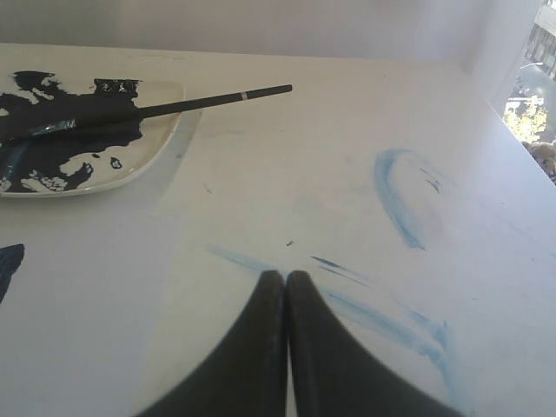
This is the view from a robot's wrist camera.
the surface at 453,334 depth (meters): 0.28
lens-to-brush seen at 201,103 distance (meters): 0.48
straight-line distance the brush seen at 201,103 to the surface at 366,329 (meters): 0.31
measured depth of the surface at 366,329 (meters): 0.28
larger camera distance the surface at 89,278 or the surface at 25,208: surface at 25,208
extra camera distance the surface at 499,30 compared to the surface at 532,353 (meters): 0.43
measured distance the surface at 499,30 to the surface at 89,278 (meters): 0.71
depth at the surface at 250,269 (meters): 0.32
